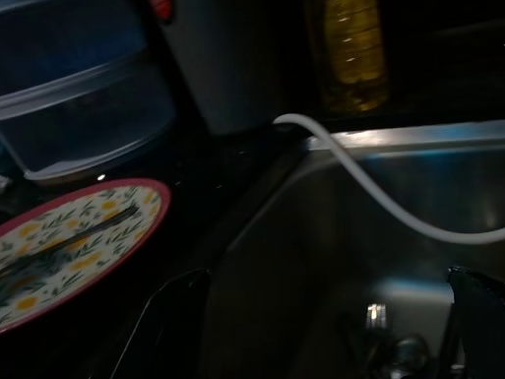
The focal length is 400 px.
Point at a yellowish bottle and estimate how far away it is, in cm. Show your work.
Position in the image: (343, 18)
Edge pixels: (313, 54), (382, 45)
Apparent span = √((382 - 313)² + (54 - 45)²) = 70 px
Real span ≈ 7.5 cm
Distance = focal length × real span / apparent span = 400 × 7.5 / 70 = 42.9 cm
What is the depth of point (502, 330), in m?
0.082
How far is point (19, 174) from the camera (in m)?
0.583
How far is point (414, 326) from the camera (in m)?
0.436
